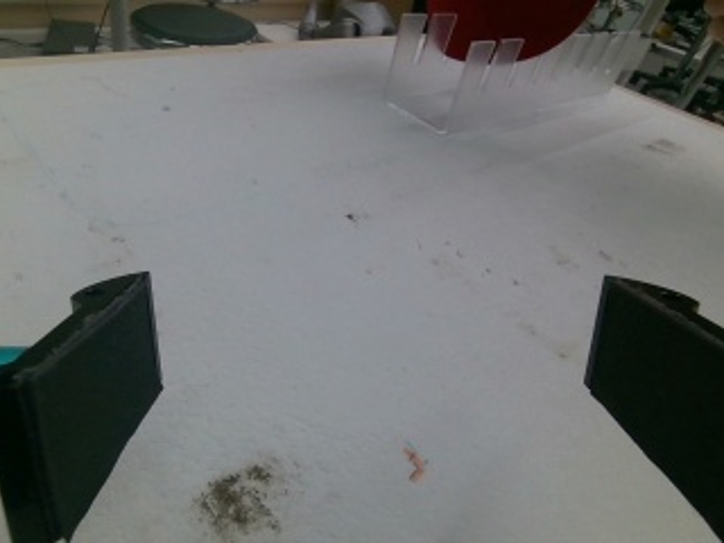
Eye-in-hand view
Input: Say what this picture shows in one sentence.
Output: Two black gripper fingers reach over a stained white tabletop, with a clear slotted rack and a red round object at the far side and a cluttered room behind.
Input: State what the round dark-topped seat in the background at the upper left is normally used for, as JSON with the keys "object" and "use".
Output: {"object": "stool", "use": "sitting on"}
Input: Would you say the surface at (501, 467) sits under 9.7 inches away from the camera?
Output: Yes.
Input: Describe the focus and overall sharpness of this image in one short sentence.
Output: The image is somewhat soft and grainy, with little fine detail.
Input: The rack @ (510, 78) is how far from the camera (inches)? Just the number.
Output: 15.4
